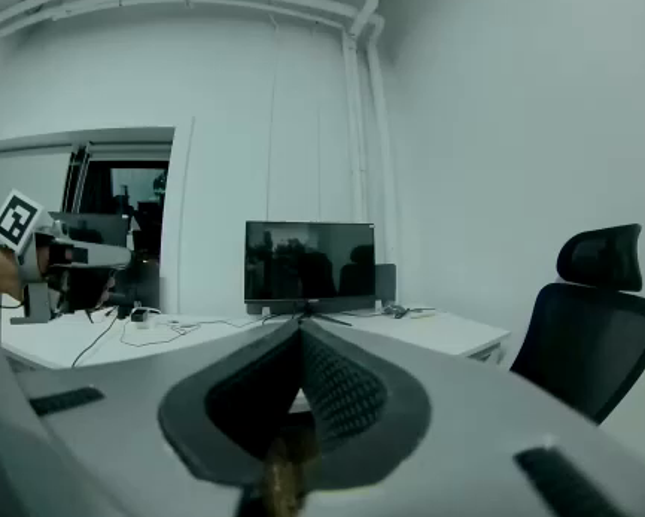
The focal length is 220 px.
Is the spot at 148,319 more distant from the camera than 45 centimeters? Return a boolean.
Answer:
True
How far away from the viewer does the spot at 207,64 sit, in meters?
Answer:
Approximately 1.008 meters.
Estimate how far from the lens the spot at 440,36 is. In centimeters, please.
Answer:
Roughly 86.4 centimeters from the viewpoint.
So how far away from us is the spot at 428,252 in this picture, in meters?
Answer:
Somewhere near 1.305 meters.
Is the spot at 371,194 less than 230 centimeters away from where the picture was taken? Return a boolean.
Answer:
True
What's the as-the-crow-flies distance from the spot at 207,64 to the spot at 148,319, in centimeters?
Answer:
About 157.7 centimeters.
